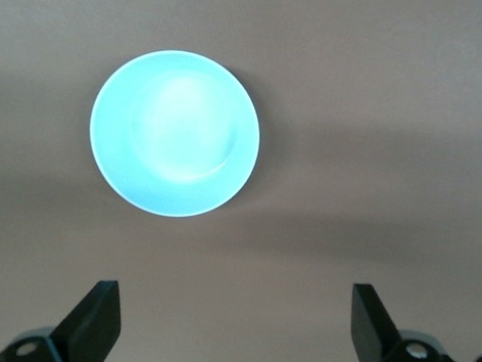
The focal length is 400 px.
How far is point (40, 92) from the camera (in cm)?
31.4
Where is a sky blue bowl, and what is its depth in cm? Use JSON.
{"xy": [176, 125], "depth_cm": 31.8}
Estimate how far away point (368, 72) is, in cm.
32.1
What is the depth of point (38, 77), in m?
0.312
